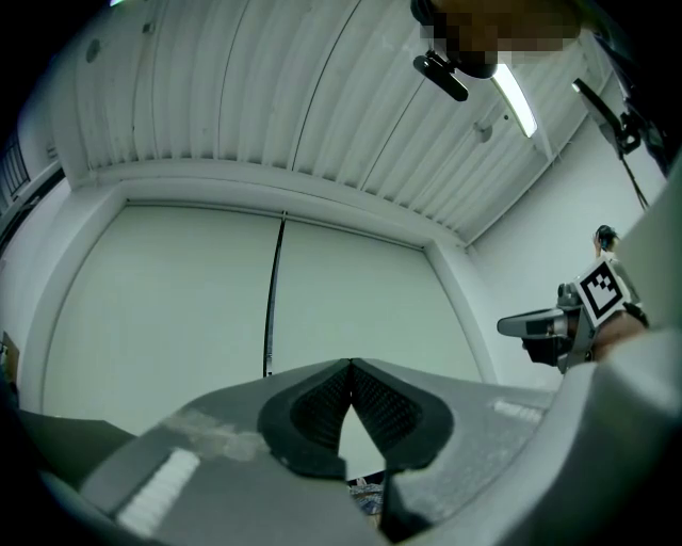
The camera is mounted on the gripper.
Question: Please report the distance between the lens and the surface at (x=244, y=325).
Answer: 78cm

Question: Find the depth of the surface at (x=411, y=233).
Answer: 175cm

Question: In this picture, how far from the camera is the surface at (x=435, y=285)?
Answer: 163cm

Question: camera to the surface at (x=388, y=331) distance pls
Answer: 111cm

